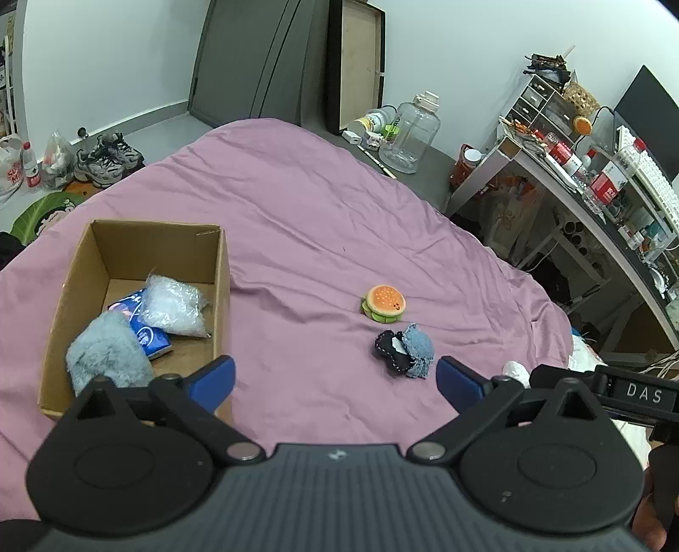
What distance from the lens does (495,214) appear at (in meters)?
0.886

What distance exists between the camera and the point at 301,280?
1.315 ft

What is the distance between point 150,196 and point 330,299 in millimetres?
308

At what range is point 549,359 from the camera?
0.476m

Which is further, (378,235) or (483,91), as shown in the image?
(483,91)

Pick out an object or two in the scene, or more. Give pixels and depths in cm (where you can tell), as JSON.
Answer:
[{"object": "blue packet", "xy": [146, 335], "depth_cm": 26.8}, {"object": "big clear jar", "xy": [409, 131]}, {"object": "cardboard box", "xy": [221, 271], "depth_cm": 27.1}, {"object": "white wad", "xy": [515, 369]}, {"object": "purple bed sheet", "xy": [322, 237], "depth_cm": 46.8}, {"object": "burger plush", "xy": [384, 301], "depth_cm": 39.2}]

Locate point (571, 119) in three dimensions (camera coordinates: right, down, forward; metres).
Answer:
(0.656, -0.458, 0.611)

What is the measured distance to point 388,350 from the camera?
1.157ft

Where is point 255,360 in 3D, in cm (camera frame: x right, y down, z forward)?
(-8.5, 8.0, 31.6)

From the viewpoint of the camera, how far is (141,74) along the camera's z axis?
96.3 centimetres

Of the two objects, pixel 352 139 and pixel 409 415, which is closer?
pixel 409 415

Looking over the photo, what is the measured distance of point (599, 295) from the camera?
920mm

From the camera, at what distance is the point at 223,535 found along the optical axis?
0.118 ft

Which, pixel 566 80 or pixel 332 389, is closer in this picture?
pixel 332 389

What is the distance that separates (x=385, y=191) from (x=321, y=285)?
294mm

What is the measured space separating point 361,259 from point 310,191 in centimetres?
15.3

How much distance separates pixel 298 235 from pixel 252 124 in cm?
33.8

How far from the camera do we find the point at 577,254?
775mm
